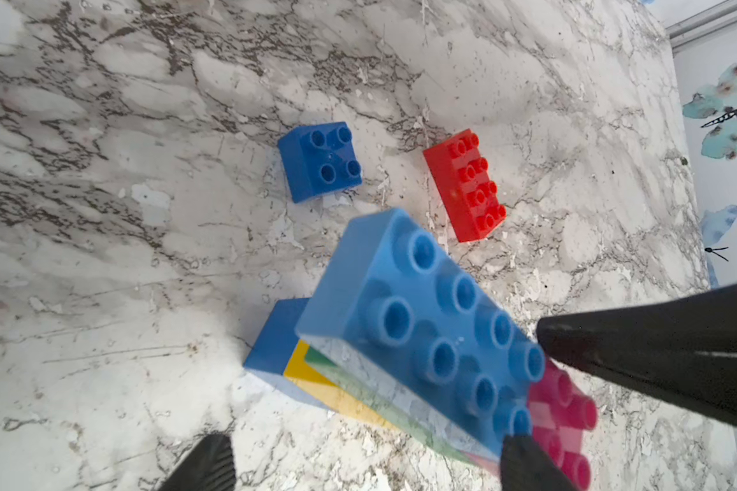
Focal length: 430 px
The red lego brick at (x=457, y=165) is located 20.4cm from the end effector's fingertips.
